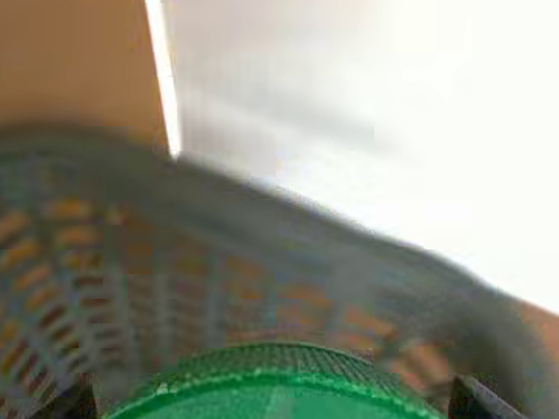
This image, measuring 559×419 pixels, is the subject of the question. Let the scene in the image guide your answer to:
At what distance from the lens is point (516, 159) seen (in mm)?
450

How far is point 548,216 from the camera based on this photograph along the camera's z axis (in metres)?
0.477

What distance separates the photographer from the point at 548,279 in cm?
53.1

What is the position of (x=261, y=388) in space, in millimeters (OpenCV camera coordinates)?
(-2, 22, 60)

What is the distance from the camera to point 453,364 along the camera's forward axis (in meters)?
0.233

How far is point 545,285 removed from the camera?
0.539 metres

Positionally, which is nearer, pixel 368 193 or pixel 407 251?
pixel 407 251

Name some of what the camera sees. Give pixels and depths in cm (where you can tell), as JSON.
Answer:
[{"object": "green ribbed lid", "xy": [244, 393], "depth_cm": 5.9}, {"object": "black mesh basket", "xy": [14, 262]}]

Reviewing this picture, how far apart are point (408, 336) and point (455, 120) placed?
0.261 m

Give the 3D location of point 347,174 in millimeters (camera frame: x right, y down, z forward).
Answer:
(74, -37, 549)

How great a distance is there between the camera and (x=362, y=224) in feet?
1.946

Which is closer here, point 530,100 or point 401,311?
point 401,311

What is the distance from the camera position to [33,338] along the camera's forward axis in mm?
336

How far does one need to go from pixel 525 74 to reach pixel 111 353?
1.314ft

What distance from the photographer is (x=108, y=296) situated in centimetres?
35.5

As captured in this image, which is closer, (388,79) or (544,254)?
(388,79)

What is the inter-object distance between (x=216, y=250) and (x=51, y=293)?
0.132 m

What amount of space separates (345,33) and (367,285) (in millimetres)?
266
